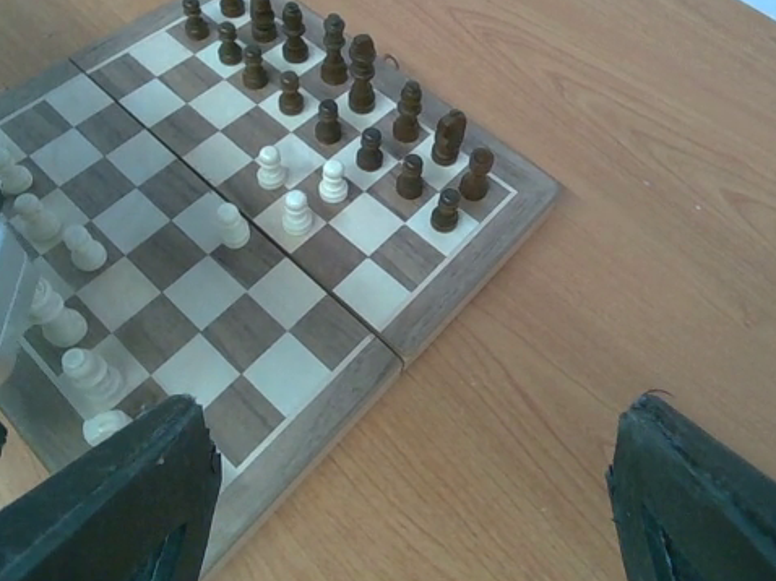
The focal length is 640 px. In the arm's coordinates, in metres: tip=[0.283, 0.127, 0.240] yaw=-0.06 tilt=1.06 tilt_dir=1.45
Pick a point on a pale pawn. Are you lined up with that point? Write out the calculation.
Pale pawn: pixel (86, 250)
Spot straight below the gripper: (359, 568)
Gap right in the image ≈ -0.144 m
Gap up in the image ≈ 0.132 m
Image right, in the arm's axes = (cos(yaw), sin(yaw)) = (cos(-0.06), sin(-0.06)) = (0.998, -0.060)
Image up, in the arm's axes = (-sin(yaw), cos(yaw)) = (0.060, 0.998)
Move = gap right × image right + gap up × image up = -0.144 × (0.998, -0.060) + 0.132 × (0.060, 0.998) = (-0.136, 0.140) m
Goal = tip + move = (0.283, 0.127) + (-0.136, 0.140) = (0.147, 0.267) m
Length of the move = √((-0.136)² + 0.140²) = 0.195 m
Lined up (within 0.02 m)? 0.195 ≥ 0.02, so no
